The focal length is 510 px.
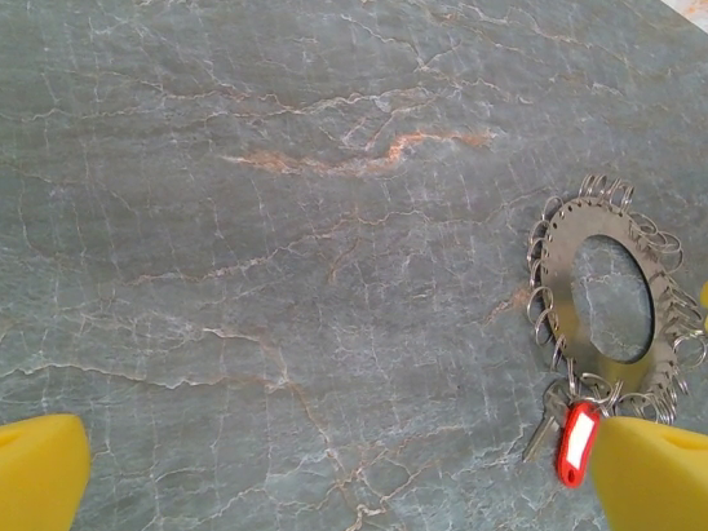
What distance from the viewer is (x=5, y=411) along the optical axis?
0.546ft

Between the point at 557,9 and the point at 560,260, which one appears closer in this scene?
the point at 560,260

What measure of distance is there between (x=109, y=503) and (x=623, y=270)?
0.338 metres

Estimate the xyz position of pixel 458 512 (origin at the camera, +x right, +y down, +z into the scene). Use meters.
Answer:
(0.049, 0.118, 0.246)

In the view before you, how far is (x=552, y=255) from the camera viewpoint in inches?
12.82

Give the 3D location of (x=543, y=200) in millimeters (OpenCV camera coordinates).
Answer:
(123, -42, 334)

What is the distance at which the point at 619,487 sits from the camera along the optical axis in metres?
0.089

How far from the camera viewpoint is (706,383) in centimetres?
37.6

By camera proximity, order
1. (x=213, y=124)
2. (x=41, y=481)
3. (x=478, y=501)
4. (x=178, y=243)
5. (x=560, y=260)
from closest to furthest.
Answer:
(x=41, y=481), (x=178, y=243), (x=213, y=124), (x=478, y=501), (x=560, y=260)

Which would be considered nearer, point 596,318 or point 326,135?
point 326,135

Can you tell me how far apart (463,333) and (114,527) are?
181 mm

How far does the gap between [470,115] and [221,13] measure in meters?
0.160

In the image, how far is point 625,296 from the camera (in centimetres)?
35.4

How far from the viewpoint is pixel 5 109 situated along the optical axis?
18.7cm

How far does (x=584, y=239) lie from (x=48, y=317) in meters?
0.316

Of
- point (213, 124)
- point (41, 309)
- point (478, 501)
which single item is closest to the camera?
point (41, 309)

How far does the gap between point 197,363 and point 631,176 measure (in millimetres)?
353

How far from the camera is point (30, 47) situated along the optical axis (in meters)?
0.197

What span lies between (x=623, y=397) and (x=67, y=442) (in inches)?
12.95

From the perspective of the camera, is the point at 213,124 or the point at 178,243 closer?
the point at 178,243

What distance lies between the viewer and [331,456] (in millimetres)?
221

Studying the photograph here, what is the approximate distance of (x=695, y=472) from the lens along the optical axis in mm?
72

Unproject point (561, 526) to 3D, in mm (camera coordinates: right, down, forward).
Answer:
(110, 139, 277)
